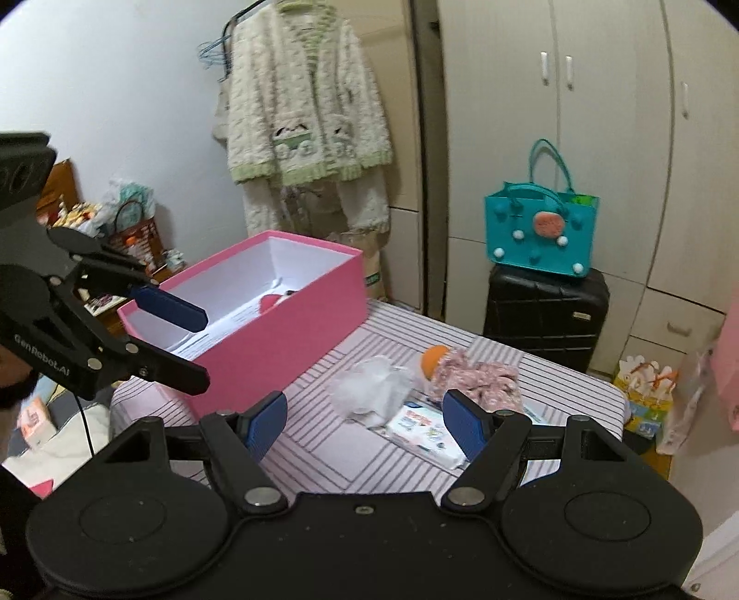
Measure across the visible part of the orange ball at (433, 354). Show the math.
Actual size ≈ 3.9 cm
Opposite edges: (422, 372), (441, 344)
Apparent size = √((441 − 422)² + (372 − 344)²) = 34 px
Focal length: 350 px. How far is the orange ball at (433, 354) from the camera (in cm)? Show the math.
Depth = focal length × actual size / apparent size = 350 × 3.9 / 34 = 40.1 cm
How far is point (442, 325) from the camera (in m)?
0.49
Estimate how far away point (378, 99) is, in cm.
101.5
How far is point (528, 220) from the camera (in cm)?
78.7
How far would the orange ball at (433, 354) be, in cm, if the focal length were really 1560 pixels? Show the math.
Depth = focal length × actual size / apparent size = 1560 × 3.9 / 34 = 178.9 cm
